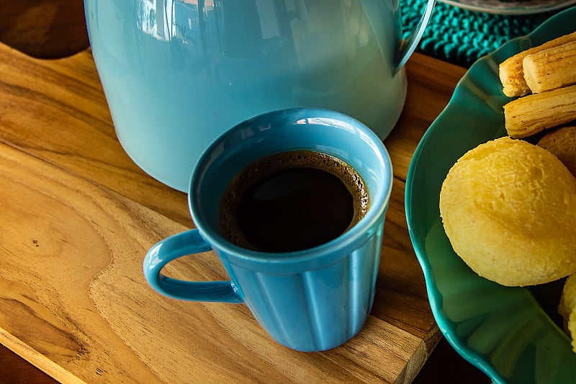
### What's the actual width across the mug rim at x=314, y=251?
About 7.5 centimetres.

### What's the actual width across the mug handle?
About 2.8 centimetres.

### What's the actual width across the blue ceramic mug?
About 9.3 centimetres.

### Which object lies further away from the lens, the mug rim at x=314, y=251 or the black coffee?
The black coffee.

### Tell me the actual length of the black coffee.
About 6.3 centimetres.

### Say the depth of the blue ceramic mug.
About 34.4 centimetres.

